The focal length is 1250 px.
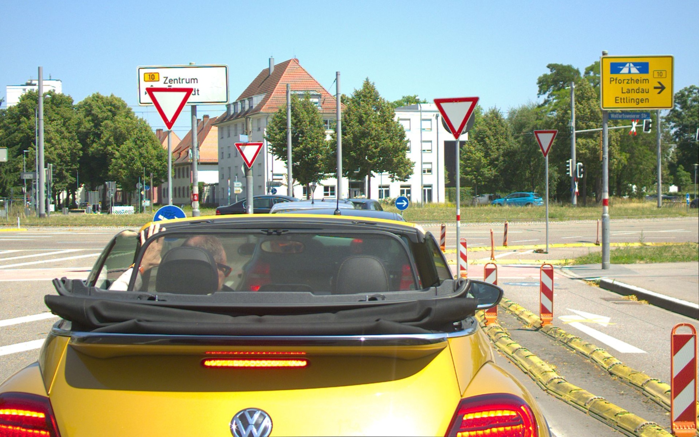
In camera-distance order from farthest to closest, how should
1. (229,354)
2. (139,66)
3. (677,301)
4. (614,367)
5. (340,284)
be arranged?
1. (139,66)
2. (677,301)
3. (614,367)
4. (340,284)
5. (229,354)

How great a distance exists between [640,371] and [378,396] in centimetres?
814

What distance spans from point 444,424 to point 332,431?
1.02 ft

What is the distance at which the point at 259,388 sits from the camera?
3471 mm

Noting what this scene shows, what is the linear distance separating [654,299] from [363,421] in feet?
53.0

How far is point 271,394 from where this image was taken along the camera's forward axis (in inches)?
135

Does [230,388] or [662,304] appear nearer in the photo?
[230,388]

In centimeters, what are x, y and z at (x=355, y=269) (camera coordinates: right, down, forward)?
(3, 20, 464)

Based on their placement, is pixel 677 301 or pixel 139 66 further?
pixel 139 66

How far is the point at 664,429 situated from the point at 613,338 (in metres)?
6.35

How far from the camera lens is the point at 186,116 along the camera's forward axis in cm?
2129

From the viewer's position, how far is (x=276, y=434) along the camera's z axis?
10.9 ft

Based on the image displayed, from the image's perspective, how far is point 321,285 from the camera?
4.65 metres

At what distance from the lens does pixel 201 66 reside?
1002 inches

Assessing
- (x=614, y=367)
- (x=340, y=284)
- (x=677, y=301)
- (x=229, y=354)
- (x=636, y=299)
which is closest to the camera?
(x=229, y=354)

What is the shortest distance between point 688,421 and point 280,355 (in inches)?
170

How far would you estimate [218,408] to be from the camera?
3.42 m

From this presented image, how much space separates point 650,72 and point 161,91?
408 inches

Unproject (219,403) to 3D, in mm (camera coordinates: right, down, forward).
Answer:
(-350, 515, 3413)

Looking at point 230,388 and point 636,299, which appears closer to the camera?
point 230,388

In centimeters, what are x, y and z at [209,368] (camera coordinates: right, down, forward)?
(-37, 41, 337)

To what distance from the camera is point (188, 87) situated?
25.5m

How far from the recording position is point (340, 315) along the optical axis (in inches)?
179
